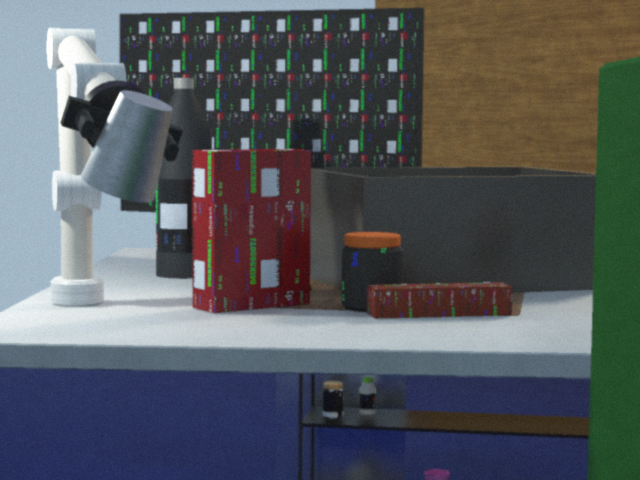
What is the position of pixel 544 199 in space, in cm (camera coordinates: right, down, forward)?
(32.8, -5.9, 201.7)

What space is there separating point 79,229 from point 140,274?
1.204ft

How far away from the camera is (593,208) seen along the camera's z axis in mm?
2045

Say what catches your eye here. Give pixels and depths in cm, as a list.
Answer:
- box [250,229]: 181.3 cm

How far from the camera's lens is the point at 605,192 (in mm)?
960

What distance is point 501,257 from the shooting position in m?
2.004

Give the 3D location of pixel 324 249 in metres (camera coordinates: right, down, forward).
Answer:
(0.007, 0.014, 2.095)

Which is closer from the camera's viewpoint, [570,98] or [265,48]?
[265,48]

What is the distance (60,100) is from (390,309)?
52.7 centimetres

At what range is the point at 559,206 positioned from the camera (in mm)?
2026

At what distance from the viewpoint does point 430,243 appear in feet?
6.452

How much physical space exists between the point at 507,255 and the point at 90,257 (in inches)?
23.59

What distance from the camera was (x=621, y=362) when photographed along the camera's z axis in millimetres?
884

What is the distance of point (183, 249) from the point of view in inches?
84.58

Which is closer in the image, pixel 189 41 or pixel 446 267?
pixel 446 267

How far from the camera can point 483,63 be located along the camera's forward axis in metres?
7.091

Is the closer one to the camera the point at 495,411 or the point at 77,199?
the point at 77,199

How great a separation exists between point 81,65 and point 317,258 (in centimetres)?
61.4
